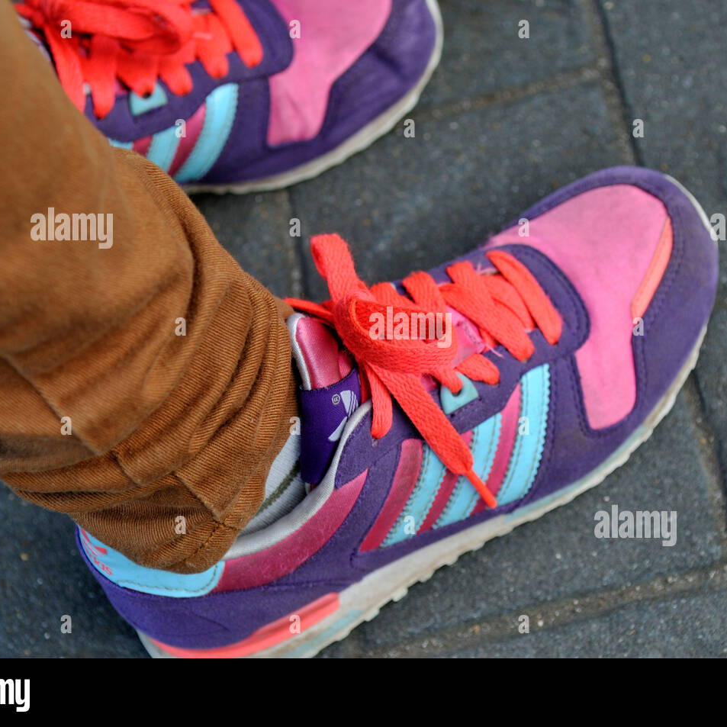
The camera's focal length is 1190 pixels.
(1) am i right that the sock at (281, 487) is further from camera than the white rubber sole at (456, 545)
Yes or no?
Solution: no
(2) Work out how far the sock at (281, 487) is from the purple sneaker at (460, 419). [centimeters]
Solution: 7 centimeters
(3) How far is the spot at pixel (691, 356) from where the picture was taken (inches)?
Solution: 18 inches
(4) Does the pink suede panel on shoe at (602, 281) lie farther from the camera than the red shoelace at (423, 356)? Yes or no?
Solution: yes
